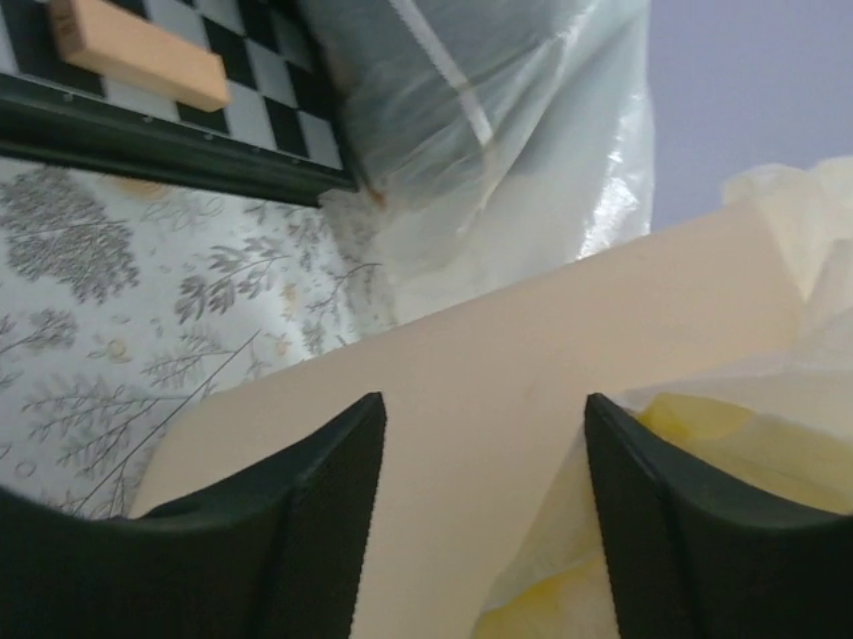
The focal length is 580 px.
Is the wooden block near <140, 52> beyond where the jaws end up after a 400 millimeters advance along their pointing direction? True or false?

false

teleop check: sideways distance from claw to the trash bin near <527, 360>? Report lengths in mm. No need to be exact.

right: 12 millimeters

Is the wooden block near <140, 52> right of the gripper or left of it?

left

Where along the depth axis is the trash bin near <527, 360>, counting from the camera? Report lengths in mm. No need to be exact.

180 millimeters

